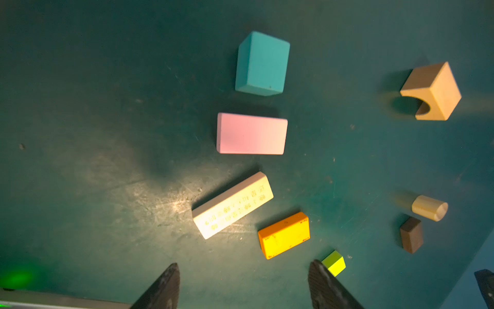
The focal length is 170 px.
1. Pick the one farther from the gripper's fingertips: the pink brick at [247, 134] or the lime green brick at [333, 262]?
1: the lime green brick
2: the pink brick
1
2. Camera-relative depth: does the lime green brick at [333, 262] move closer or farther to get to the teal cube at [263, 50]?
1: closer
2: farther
1
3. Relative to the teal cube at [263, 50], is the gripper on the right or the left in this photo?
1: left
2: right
1
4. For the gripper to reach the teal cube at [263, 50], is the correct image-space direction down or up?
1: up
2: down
1
